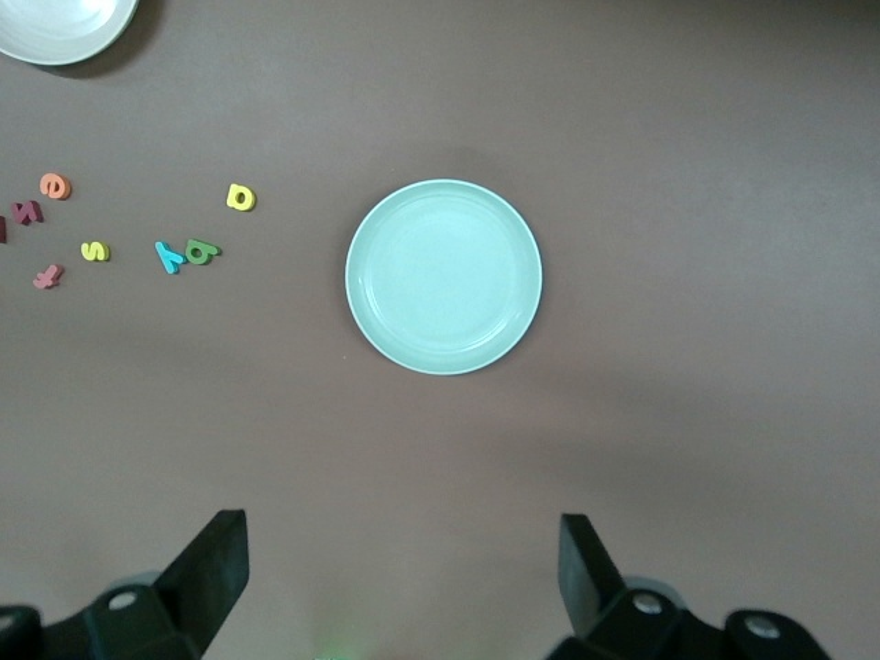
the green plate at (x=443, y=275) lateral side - right
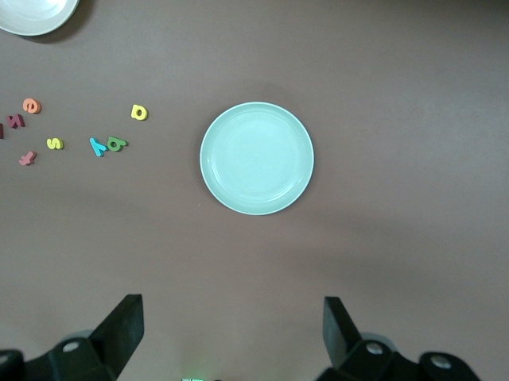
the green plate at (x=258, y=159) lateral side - right
